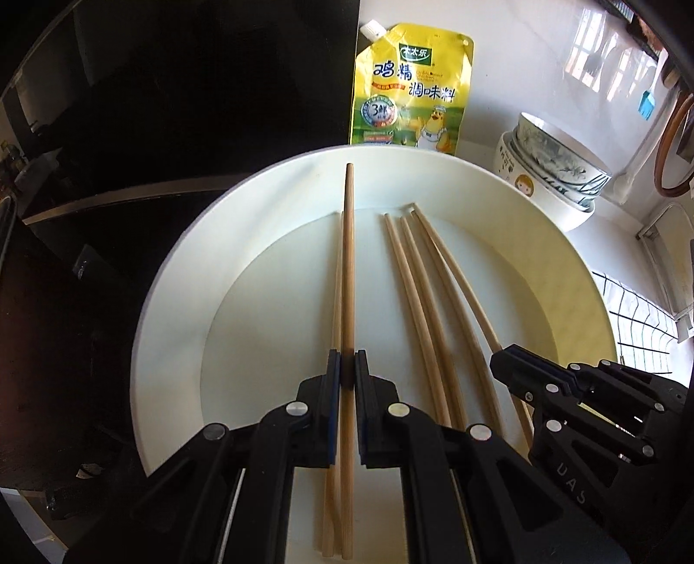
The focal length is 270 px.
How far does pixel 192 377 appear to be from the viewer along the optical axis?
12.8 centimetres

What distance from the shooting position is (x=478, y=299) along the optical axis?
0.171 metres

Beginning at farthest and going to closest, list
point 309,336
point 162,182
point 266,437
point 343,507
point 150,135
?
point 162,182, point 150,135, point 309,336, point 343,507, point 266,437

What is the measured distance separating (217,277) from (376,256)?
0.105m

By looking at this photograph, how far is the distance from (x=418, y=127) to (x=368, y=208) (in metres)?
0.120

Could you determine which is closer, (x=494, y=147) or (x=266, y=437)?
(x=266, y=437)

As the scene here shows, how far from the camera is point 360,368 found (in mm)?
107

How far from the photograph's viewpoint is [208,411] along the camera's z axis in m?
0.128

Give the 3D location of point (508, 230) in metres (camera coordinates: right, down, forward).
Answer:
(0.125, -0.047, 0.174)

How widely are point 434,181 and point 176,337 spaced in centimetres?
19.4

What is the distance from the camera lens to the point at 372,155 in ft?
0.528

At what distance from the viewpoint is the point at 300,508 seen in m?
0.108

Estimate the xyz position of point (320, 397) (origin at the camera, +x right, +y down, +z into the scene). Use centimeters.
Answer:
(-0.9, 3.6, 8.6)

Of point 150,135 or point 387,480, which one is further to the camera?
point 150,135

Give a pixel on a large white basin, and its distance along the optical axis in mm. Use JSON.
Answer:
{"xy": [182, 277], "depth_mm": 120}

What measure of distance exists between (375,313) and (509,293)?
10.7 centimetres

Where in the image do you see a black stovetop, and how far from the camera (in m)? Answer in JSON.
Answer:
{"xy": [152, 108], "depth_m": 0.152}

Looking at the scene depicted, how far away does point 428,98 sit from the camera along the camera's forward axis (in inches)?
8.05

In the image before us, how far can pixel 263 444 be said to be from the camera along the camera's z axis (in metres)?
0.063
